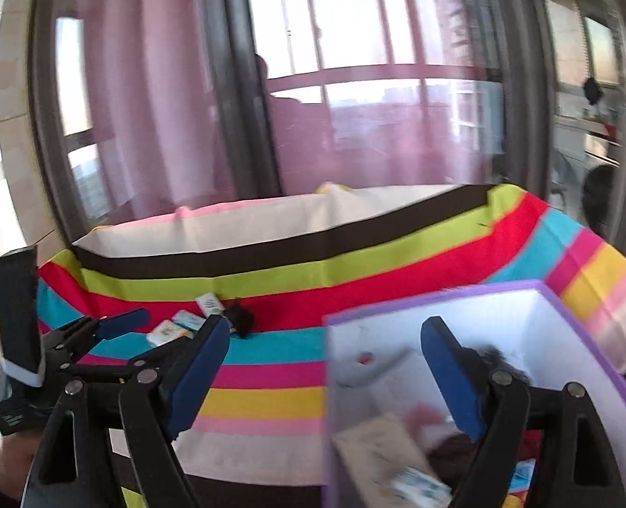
From the camera, how far is the spot at (477, 205)?
Answer: About 37.8cm.
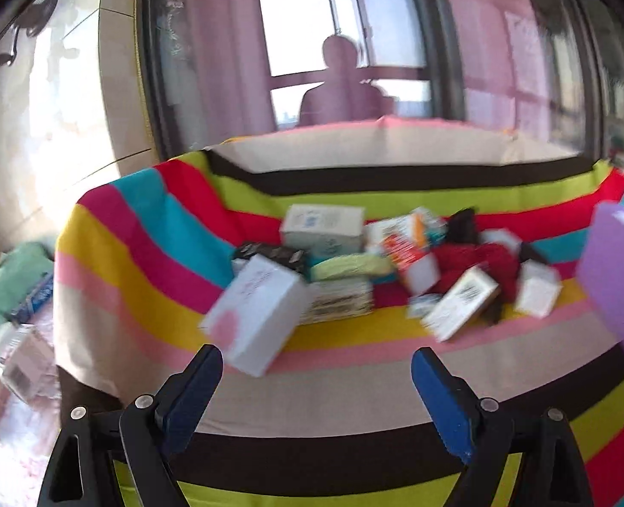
From the camera, how far is the spot at (230, 256)?
Answer: About 29.0cm.
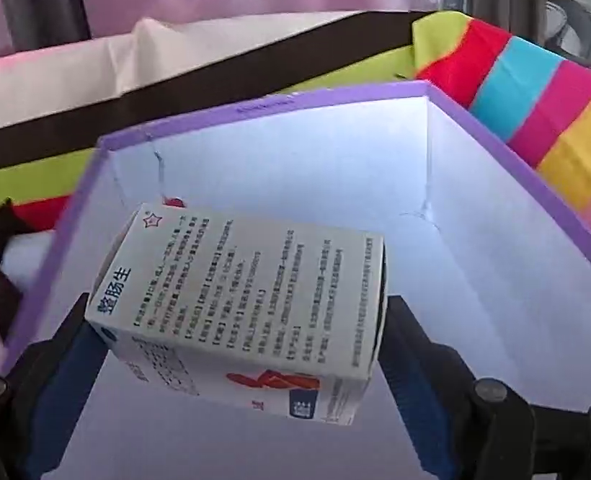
From the camera, how far is the spot at (289, 396)?
Answer: About 9.9cm.
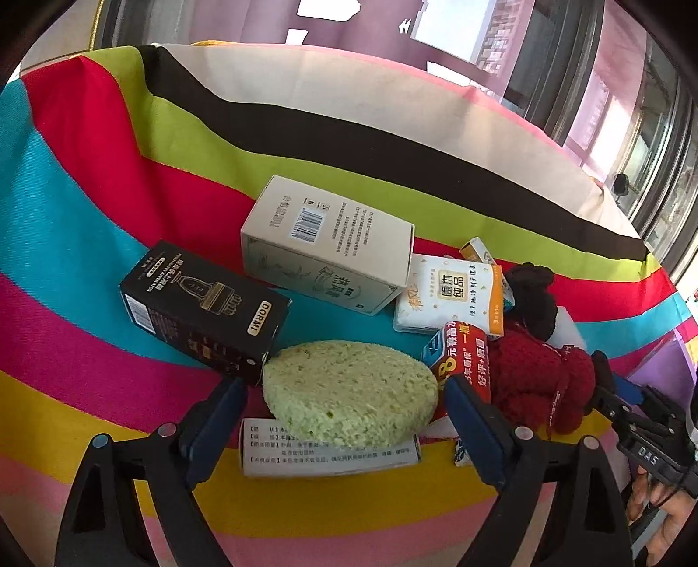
From the camera, how far is the spot at (278, 462)?
Answer: About 7.9cm.
